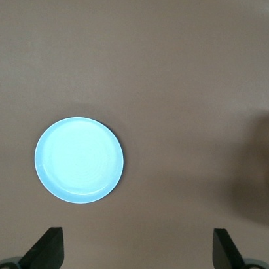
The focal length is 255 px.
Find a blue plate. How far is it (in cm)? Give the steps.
Location: (78, 160)
Edges: (34, 160), (123, 160)
Size in pixels = 123 - 34 = 89 px
True size ≈ 18.7 cm
Depth = focal length · true size / size in pixels = 255 · 18.7 / 89 = 53.6 cm
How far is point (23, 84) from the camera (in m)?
0.523
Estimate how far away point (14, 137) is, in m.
0.539
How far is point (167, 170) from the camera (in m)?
0.566
